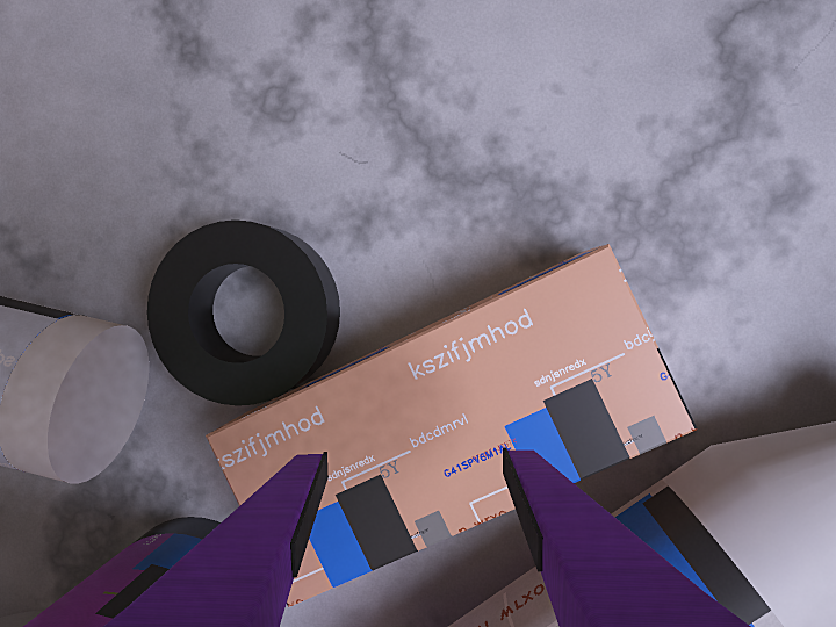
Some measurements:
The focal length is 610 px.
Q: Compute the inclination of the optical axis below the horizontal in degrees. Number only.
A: 84
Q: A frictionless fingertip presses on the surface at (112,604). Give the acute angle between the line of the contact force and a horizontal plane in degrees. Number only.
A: 0
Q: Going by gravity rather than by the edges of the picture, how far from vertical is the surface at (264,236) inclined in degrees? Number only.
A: 90
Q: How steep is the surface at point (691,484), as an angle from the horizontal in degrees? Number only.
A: 79
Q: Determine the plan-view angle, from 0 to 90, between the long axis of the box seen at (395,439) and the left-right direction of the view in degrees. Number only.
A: 26
